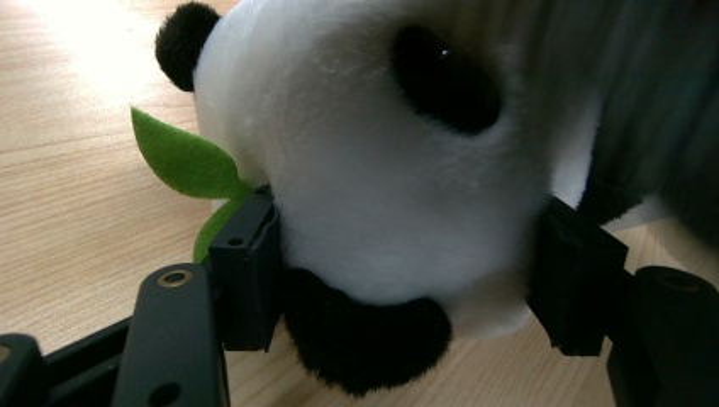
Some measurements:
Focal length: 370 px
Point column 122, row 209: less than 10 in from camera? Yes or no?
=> Yes.
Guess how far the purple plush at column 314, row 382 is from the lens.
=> Not visible.
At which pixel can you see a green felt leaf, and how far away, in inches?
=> column 183, row 160, 3.8 in
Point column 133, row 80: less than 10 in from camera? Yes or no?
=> Yes.
